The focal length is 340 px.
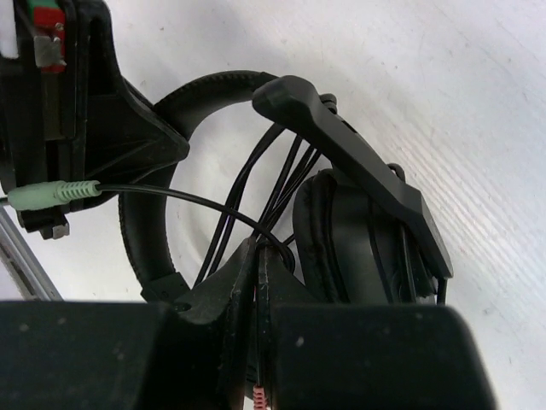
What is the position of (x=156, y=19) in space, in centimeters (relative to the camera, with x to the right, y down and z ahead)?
(-9.3, -15.2, 26.4)

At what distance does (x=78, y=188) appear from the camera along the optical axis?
141mm

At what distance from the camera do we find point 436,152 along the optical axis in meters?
0.21

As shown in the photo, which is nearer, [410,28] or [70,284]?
[410,28]

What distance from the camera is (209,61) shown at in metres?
0.25

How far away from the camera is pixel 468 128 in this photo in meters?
0.20

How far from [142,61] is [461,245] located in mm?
275

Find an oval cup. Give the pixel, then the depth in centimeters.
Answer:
(337,234), 15.4 centimeters

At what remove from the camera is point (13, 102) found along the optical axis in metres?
0.10

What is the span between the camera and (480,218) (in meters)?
0.20

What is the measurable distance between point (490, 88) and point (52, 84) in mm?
221

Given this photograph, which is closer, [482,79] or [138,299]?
[482,79]

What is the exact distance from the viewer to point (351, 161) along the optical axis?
0.374 ft

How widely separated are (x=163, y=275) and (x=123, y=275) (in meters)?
0.09

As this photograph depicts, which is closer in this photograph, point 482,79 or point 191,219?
point 482,79

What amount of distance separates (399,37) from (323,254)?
0.15 m

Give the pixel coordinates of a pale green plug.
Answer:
[54,194]

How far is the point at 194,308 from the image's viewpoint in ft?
0.24

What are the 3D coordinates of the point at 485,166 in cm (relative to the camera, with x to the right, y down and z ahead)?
(12.7, -2.6, 19.9)
